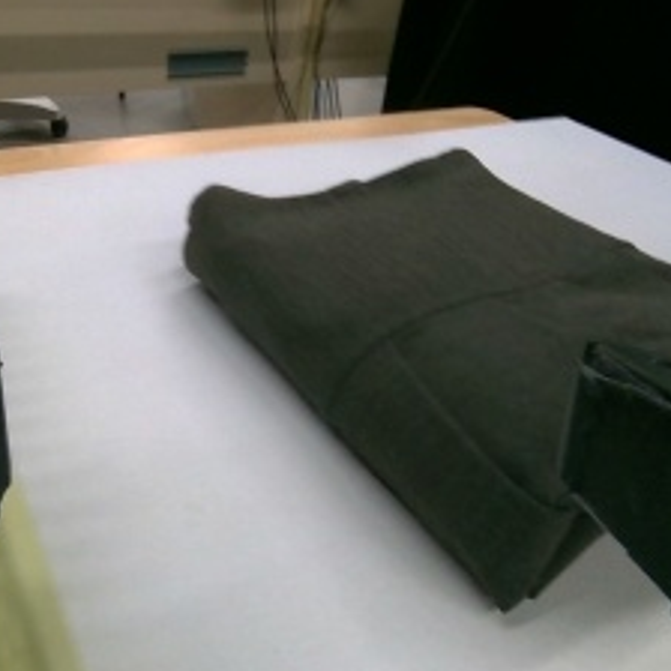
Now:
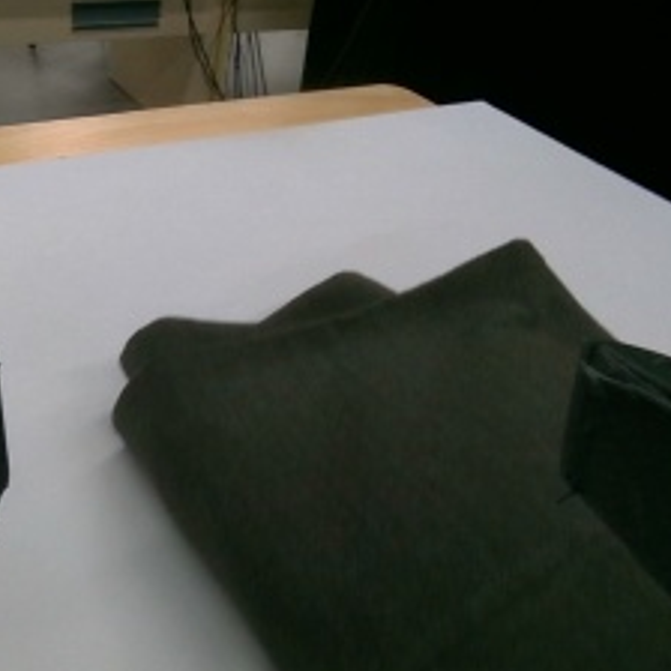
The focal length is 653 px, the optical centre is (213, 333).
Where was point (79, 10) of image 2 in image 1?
[174, 60]
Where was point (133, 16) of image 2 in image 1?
[222, 65]
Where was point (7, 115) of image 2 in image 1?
hidden
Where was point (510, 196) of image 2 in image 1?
[596, 190]
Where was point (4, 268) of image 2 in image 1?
[173, 227]
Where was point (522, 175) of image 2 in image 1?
[606, 175]
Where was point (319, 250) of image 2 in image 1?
hidden
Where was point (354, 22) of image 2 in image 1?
[432, 66]
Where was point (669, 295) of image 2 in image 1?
out of view
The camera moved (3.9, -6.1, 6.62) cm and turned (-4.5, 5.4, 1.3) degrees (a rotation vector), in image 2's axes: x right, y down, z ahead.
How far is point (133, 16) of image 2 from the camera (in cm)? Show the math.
Same point in image 1: (222, 65)
Lens distortion: small
Corrected for the turn = (222, 65) rotated by (4.5, -5.4, -1.3) degrees = (153, 2)
Parallax in x = 153 - 133 = 20 px
Pixels from centre = 153 - 213 = -60 px
Depth = (focal length * move right - pixels from centre * move ahead) / parallax = (653 * 3.9 - (-60) * 6.62) / 20 = (2546.7 - (-397.2)) / 20 = 2943.9 / 20 = 147.2 cm
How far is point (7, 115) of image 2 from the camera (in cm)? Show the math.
Same point in image 1: hidden, so can't triangulate
Estimated depth ~ 180.9 cm
